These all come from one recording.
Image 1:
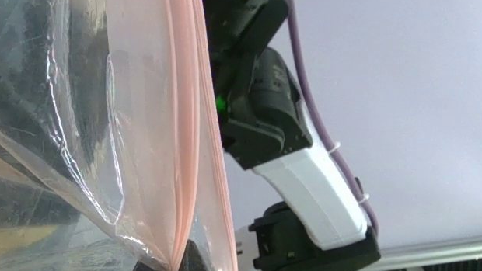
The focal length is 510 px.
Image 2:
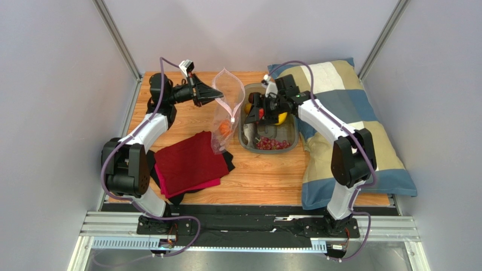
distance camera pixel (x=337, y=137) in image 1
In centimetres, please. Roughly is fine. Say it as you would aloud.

eighty-nine centimetres

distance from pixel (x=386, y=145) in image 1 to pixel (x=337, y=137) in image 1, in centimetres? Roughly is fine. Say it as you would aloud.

nine centimetres

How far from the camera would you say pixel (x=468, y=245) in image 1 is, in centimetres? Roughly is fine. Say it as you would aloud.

one hundred one centimetres

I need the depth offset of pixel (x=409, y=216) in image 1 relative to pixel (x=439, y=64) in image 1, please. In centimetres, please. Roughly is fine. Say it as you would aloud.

thirteen centimetres

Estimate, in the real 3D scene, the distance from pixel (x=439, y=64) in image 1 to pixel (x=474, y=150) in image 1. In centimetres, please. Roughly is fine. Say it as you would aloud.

eighteen centimetres

